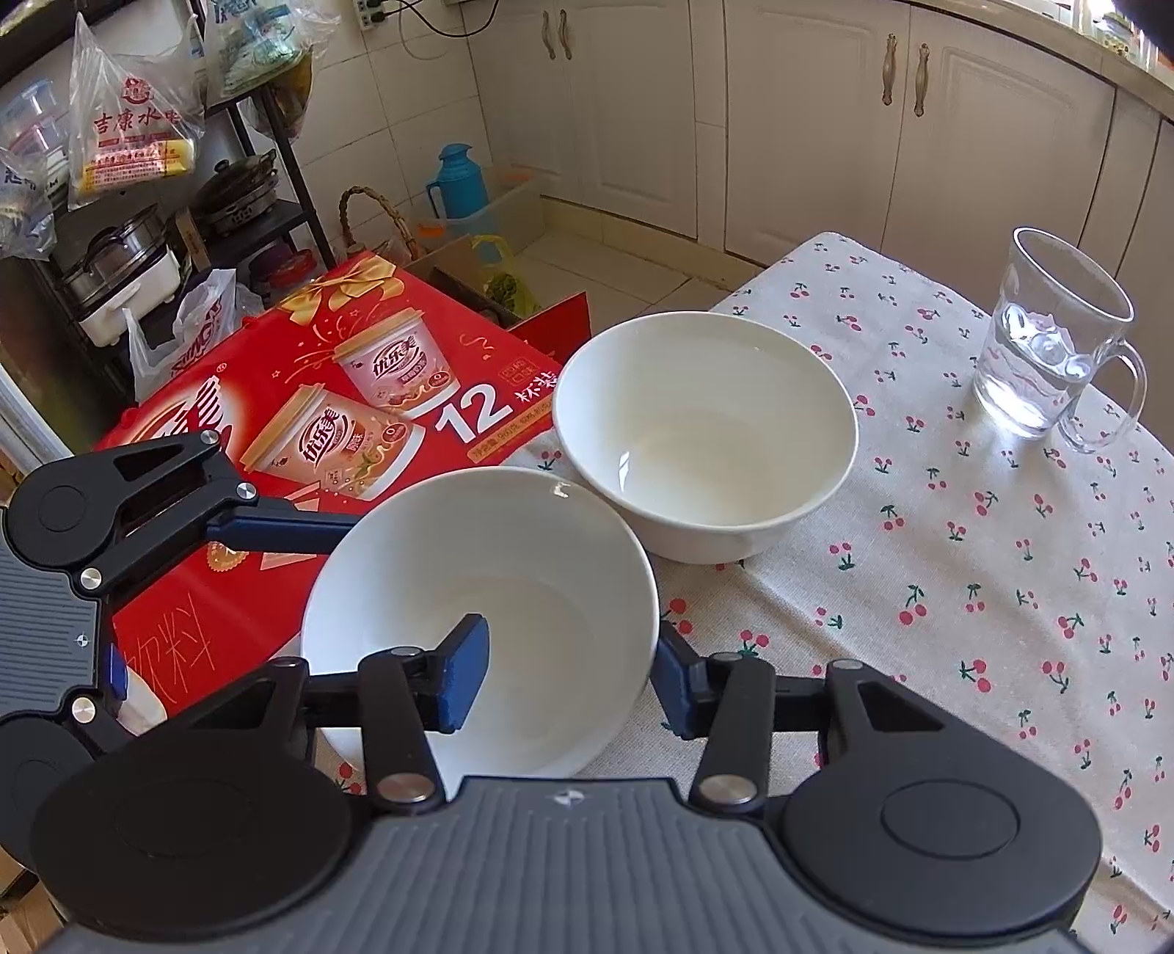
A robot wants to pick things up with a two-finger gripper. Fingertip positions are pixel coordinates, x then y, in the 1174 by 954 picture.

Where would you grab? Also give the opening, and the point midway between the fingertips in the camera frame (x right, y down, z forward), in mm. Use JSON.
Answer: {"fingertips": [[508, 458], [639, 473]], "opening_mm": 48, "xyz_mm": [2, -14, 195]}

